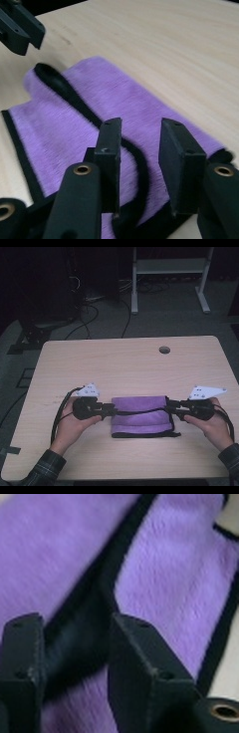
### Next: the towel at (x=19, y=572) or pixel (x=163, y=713), which is closer to the camera?
pixel (x=163, y=713)

### what depth is pixel (x=162, y=695) at
In cm, please. Number only.
6.9

### what is distance of pixel (x=232, y=615) to the camera
In cm, please. Number only.
25.0

### Hey, which is nearer the camera, pixel (x=204, y=661) or pixel (x=160, y=717)?
pixel (x=160, y=717)

### Please give distance of pixel (x=34, y=548) from the towel at (x=19, y=572). In cm, please. Number only.
2.1

### Can you tell how far pixel (x=4, y=583) is from the camera? In cm, please. Number only.
19.8

### Find the distance between pixel (x=34, y=548) and the camera. In cm, please. Number only.
22.0

